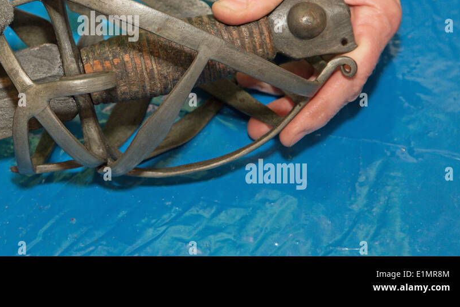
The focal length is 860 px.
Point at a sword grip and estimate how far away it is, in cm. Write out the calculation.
Pixel: (168, 59)
Edges: (86, 72), (271, 35)
Span in the image = sqrt((271 - 86)^2 + (72 - 35)^2) = 189 px
Real span: about 10.2 cm
Depth = focal length * real span / span in the image = 860 * 10.2 / 189 = 46.4 cm
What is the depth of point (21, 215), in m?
0.520
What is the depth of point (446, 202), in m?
0.505
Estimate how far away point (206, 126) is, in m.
0.551
